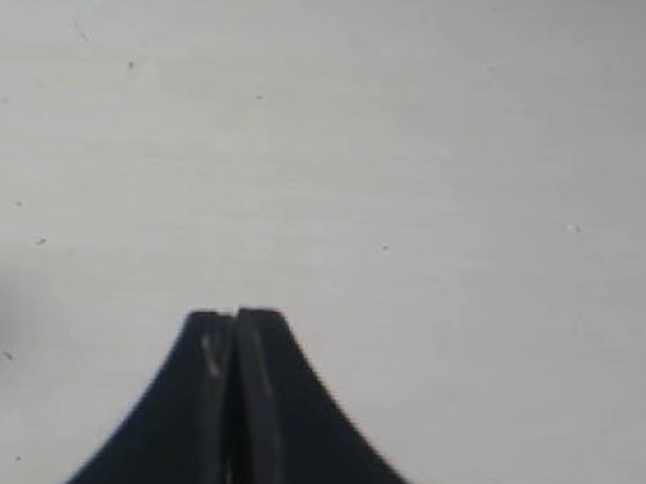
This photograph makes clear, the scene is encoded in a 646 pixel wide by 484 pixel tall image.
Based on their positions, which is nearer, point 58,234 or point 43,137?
point 58,234

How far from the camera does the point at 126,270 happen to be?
37.6 centimetres

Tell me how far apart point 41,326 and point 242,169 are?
14.1 cm

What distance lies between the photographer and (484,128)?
0.498 metres

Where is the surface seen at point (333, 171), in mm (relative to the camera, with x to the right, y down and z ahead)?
(6, -38, 451)

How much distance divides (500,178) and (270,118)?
0.432 feet

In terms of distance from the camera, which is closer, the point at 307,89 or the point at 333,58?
the point at 307,89

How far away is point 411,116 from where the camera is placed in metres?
0.500

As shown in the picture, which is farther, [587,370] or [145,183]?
[145,183]

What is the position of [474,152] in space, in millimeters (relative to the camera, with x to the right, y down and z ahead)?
(84, -50, 477)

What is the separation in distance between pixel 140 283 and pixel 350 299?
0.305ft

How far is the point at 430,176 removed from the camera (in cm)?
45.6

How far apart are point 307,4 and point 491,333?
322mm

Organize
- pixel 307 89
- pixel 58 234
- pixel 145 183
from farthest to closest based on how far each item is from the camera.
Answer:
pixel 307 89, pixel 145 183, pixel 58 234

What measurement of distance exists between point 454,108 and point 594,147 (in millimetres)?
80

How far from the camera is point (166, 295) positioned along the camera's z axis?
0.367m

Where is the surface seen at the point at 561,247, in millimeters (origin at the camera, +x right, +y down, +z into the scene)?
(114, 2, 423)

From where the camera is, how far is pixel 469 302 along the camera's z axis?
0.387 meters

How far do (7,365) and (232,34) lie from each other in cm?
30.2

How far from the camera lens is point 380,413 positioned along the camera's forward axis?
13.23 inches

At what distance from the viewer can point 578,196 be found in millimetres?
456

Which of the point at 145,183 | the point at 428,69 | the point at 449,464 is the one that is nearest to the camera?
the point at 449,464

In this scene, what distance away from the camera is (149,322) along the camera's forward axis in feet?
1.164
